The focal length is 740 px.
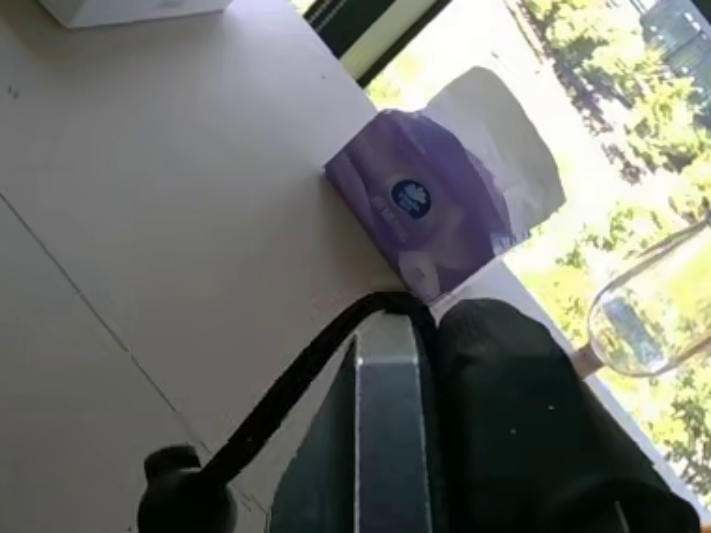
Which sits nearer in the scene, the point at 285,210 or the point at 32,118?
the point at 32,118

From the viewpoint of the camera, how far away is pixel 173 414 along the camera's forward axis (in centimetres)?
27.6

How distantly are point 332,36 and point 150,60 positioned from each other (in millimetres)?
388

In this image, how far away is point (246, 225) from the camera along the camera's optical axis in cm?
38.2

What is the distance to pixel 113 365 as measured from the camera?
27.0cm

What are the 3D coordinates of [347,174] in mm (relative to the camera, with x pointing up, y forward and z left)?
(56, 458, 5)

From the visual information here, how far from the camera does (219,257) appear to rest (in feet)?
1.151

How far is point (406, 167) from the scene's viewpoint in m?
0.444

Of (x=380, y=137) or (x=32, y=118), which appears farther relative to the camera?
(x=380, y=137)

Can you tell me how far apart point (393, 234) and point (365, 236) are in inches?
0.78

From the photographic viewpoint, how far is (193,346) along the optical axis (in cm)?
30.3

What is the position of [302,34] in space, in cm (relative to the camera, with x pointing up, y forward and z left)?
(18.1, 57.9, 4.1)

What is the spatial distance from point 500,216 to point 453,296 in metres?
0.067

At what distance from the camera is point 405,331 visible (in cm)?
8.3

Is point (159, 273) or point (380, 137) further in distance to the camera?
point (380, 137)

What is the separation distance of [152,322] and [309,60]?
321 millimetres

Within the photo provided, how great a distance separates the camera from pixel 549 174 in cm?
47.7
